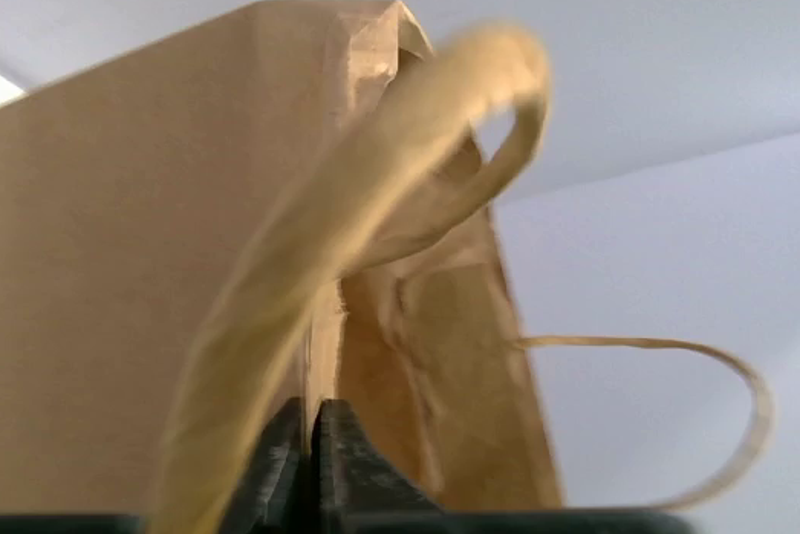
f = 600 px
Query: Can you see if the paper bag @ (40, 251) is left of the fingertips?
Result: Yes.
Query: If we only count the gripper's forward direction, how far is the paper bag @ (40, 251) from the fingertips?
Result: Something like 0.053m.
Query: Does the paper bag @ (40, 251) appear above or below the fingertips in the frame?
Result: The paper bag @ (40, 251) appears above the fingertips in the frame.
